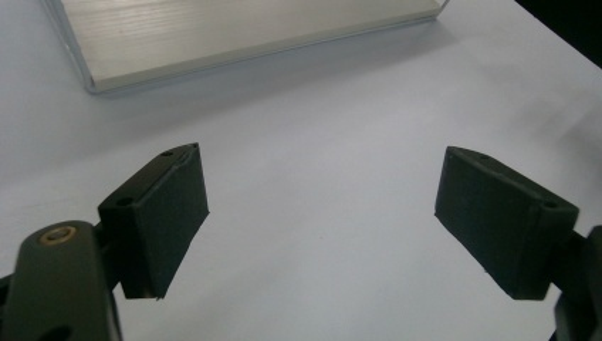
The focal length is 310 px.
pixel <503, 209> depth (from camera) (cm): 8.0
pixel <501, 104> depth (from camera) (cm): 34.0
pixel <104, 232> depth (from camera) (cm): 7.1
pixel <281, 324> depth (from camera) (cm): 16.6
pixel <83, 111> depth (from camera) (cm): 19.7
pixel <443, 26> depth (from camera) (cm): 39.4
